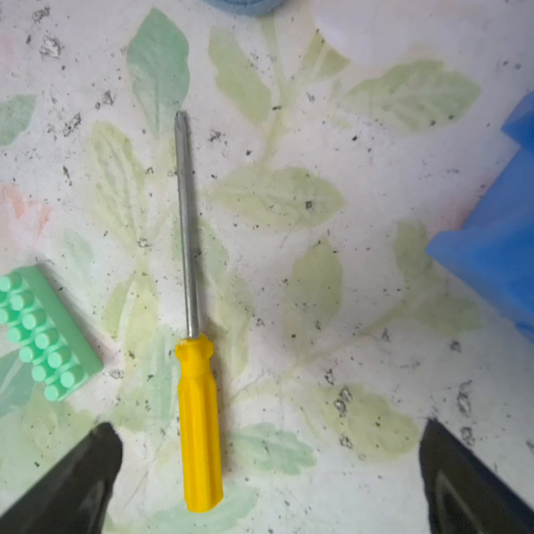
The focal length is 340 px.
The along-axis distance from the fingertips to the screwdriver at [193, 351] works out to two inches.
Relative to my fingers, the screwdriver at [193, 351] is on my left.
